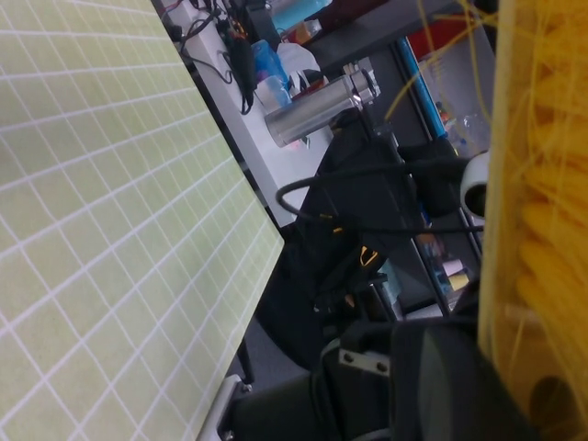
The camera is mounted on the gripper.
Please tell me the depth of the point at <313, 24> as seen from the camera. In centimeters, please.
135.7 centimeters

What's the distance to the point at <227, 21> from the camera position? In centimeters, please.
105.5 centimeters

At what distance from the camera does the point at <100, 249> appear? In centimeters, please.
47.8 centimeters

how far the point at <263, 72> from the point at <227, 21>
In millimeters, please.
112 millimeters

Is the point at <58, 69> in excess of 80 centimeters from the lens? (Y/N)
N

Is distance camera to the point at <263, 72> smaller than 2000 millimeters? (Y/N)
Y

